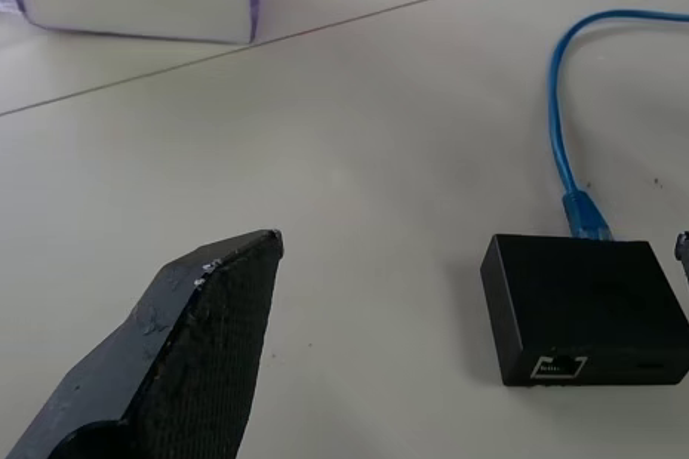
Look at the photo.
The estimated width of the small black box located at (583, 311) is 56mm.
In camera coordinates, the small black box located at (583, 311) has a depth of 165mm.
